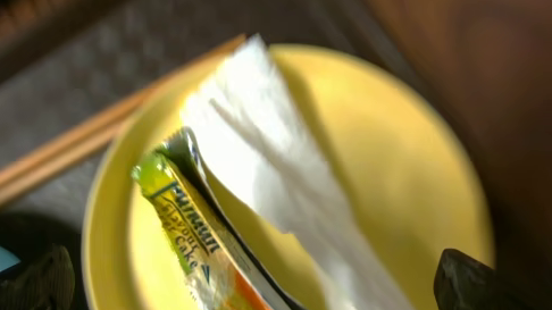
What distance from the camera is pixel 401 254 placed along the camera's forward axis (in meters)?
0.184

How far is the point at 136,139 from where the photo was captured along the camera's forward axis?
17.8cm

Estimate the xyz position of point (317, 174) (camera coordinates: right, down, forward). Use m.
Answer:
(0.019, 0.009, 0.175)

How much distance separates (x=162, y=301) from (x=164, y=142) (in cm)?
8.0

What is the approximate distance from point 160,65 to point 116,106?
0.104ft

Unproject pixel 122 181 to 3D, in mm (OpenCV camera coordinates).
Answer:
(-77, 13, 180)

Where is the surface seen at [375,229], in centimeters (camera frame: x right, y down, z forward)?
(4.8, 3.6, 18.3)

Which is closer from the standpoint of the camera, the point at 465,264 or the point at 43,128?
the point at 465,264

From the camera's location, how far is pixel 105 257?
175mm

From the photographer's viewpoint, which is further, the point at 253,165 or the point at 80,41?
the point at 80,41

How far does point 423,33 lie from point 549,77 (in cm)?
6.8

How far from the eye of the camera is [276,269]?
7.23 inches

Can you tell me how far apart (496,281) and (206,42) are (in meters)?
0.164

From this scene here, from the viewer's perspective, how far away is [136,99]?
0.614ft

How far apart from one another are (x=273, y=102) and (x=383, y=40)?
0.236 feet

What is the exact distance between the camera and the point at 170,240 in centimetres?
17.5

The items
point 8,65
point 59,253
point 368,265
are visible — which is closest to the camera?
point 59,253

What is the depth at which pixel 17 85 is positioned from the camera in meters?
0.189

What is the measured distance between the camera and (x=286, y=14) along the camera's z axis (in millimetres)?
194

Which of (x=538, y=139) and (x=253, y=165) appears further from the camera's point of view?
(x=538, y=139)

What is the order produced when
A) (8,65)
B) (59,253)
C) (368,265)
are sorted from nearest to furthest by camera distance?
(59,253) < (368,265) < (8,65)

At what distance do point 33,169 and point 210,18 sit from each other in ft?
0.400

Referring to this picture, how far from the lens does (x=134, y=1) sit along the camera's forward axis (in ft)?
0.639
